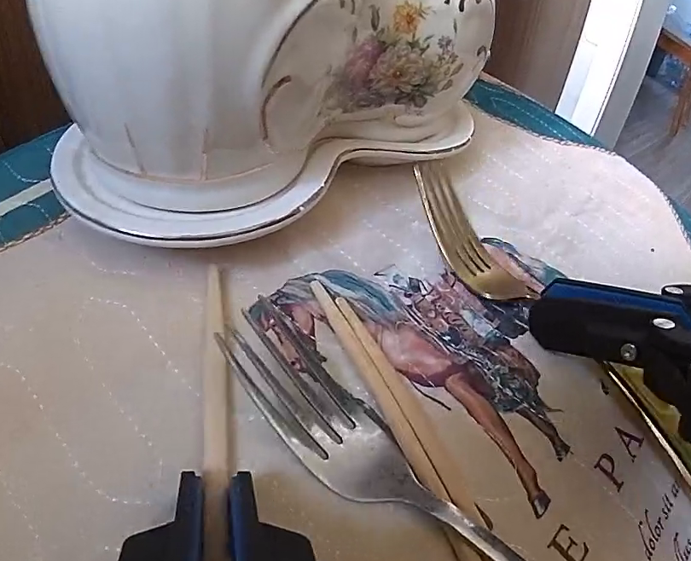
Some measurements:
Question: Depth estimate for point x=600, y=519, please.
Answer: 135 mm

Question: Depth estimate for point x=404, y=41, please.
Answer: 163 mm

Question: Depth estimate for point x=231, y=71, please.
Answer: 119 mm

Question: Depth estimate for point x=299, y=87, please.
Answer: 135 mm

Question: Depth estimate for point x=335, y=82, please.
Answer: 152 mm

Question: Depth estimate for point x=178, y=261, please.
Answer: 167 mm

